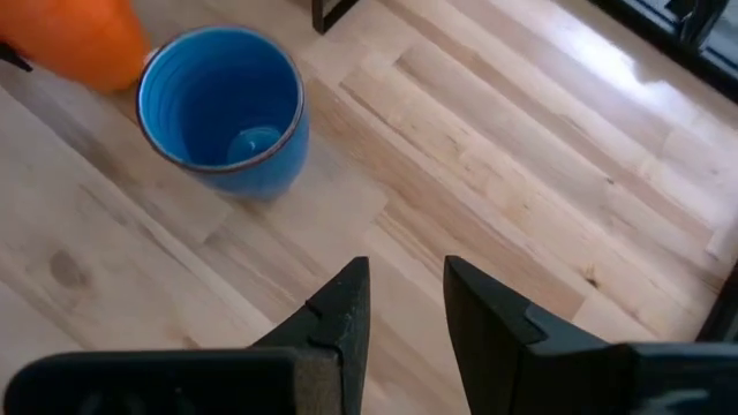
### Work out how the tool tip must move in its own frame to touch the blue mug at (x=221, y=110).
left: 11.8 cm; up: 2.9 cm; forward: 17.2 cm

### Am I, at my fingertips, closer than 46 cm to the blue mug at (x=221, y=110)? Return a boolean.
true

